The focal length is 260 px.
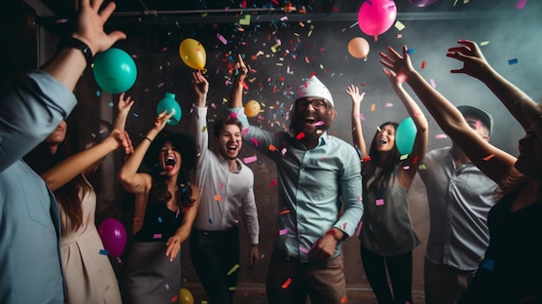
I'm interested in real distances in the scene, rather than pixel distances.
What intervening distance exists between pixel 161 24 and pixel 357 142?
270 cm

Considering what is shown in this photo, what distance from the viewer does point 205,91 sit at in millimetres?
2245

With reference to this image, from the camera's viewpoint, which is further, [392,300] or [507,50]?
[507,50]

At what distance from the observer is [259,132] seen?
7.63 ft

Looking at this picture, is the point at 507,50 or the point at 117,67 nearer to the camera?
the point at 117,67

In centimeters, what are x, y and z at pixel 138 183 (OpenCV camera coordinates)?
(-102, 25, 204)

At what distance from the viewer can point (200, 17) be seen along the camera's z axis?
9.70 feet

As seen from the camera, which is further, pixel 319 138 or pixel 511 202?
pixel 319 138

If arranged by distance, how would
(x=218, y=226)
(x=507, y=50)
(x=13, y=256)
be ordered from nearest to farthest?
(x=13, y=256) → (x=218, y=226) → (x=507, y=50)

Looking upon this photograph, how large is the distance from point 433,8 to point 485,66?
248cm

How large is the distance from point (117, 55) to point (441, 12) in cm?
336

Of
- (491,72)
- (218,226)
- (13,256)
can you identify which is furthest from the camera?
(218,226)

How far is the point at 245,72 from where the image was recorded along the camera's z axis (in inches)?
85.7

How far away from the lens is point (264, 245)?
3.44 meters

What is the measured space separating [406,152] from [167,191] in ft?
6.82

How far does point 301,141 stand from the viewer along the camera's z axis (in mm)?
2144

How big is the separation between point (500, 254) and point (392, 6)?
184cm

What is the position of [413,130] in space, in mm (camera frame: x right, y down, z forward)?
(1196, -182, 2220)

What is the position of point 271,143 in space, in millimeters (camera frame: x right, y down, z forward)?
(2, -68, 2227)

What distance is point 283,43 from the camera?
3428mm

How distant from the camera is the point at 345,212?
1.90 metres

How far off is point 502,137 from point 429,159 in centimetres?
205

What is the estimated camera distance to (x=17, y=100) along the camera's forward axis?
0.64 meters
